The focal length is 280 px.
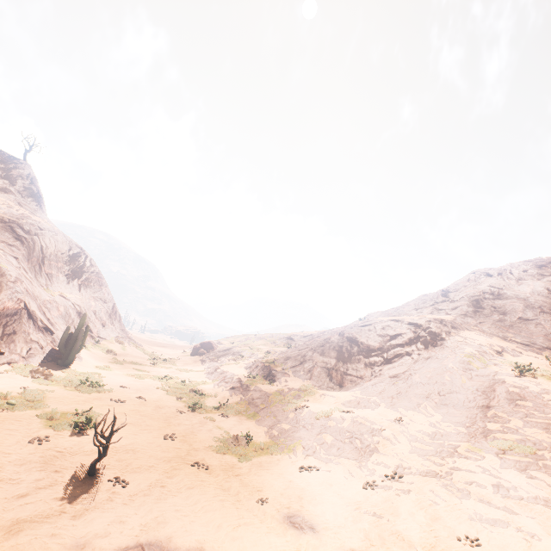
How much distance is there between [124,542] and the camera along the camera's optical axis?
625 cm

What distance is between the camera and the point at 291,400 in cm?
1836

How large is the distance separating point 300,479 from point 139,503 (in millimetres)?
5547

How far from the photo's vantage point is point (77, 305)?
32.6 meters

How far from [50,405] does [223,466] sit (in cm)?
880

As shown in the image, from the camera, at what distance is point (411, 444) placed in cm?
1180

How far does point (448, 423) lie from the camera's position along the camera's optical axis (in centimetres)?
1297

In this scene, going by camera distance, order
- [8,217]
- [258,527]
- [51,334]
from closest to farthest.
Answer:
[258,527]
[51,334]
[8,217]

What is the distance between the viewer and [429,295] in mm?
38906

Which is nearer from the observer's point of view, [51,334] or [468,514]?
[468,514]

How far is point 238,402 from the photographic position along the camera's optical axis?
2025 centimetres

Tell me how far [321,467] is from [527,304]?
92.8ft

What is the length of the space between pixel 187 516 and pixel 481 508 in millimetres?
7965

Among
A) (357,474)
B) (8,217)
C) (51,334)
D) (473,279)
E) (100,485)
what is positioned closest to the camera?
(100,485)

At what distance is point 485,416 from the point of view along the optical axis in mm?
12633

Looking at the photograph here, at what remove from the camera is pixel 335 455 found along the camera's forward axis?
39.6ft

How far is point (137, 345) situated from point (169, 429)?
28.5 m

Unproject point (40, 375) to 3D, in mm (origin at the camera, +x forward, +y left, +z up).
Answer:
(16406, 14022, -5973)

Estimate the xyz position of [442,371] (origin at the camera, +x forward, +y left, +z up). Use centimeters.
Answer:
(1691, -1022, -589)

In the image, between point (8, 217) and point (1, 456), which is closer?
point (1, 456)

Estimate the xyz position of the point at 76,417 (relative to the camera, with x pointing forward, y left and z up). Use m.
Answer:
(12.27, 8.87, -6.31)

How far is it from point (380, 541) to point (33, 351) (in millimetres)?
23205

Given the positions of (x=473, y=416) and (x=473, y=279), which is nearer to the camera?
(x=473, y=416)
